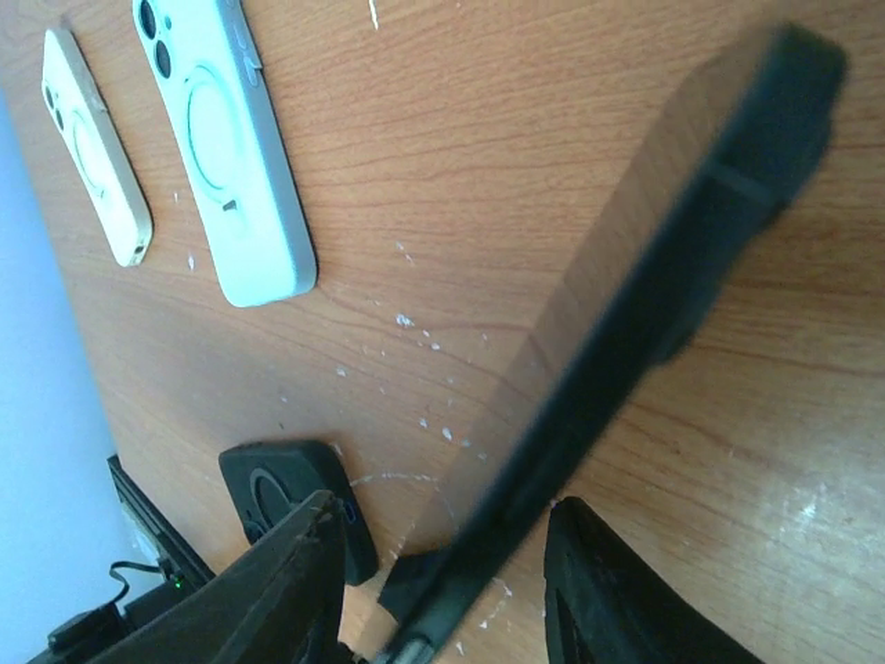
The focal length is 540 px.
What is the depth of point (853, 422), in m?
0.105
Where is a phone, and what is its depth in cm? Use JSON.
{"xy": [72, 97], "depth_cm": 35.7}
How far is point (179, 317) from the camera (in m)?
0.373
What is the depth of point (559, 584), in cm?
9.2
